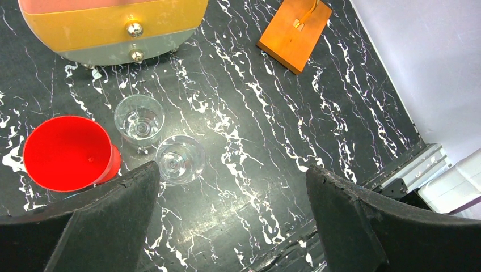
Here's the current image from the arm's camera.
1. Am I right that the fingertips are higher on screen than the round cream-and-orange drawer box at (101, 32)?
No.
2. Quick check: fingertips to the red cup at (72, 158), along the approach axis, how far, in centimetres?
Estimated 11.1 cm.
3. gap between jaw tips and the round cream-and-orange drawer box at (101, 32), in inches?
Around 11.9 in to the round cream-and-orange drawer box at (101, 32).
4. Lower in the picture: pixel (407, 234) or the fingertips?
In the picture, pixel (407, 234) appears lower than the fingertips.
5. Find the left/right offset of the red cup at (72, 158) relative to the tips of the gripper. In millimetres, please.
Something like 223 mm left.
